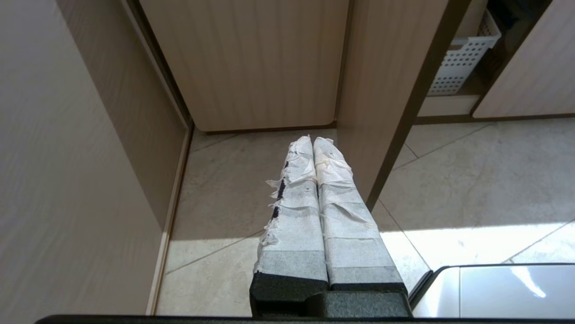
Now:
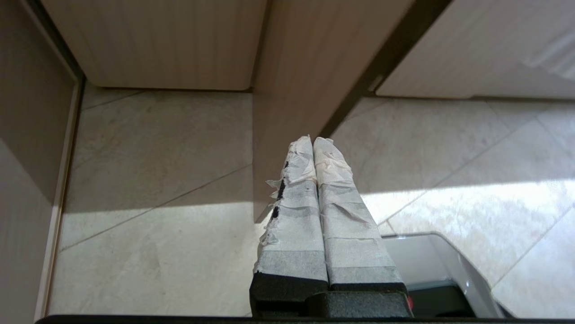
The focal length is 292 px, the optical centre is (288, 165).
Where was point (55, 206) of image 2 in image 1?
[165, 232]
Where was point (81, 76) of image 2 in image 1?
[191, 124]
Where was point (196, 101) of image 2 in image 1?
[284, 139]
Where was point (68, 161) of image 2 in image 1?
[177, 195]
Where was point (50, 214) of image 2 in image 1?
[160, 239]
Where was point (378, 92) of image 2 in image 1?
[475, 115]
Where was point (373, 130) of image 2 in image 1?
[475, 156]
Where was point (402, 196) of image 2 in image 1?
[527, 230]
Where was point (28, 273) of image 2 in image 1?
[140, 289]
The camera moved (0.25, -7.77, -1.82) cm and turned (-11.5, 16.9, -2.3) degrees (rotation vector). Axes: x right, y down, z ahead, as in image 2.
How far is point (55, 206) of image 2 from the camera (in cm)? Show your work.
Same point in image 1: (165, 232)
Lens distortion: small
With the camera's turn undone = (165, 232) rotated by (11.5, -16.9, 2.3) degrees = (49, 171)
Disparity in y = 171 − 206 = -35 px
Pixels from centre = 171 − 165 = 6 px
Depth = (focal length × move down − pixels from centre × move ahead) / disparity = (292 × (-7.77) − 6 × (-1.82)) / (-35) = (-2268.84 − (-10.92)) / (-35) = -2257.92 / (-35) = 64.5 cm
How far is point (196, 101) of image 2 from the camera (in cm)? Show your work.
Same point in image 1: (284, 139)
Lens distortion: small
With the camera's turn undone = (284, 139) rotated by (11.5, -16.9, 2.3) degrees = (195, 73)
Disparity in y = 73 − 101 = -28 px
Pixels from centre = 73 − 165 = -92 px
Depth = (focal length × move down − pixels from centre × move ahead) / disparity = (292 × (-7.77) − (-92) × (-1.82)) / (-28) = (-2268.84 − 167.44) / (-28) = -2436.28 / (-28) = 87.0 cm
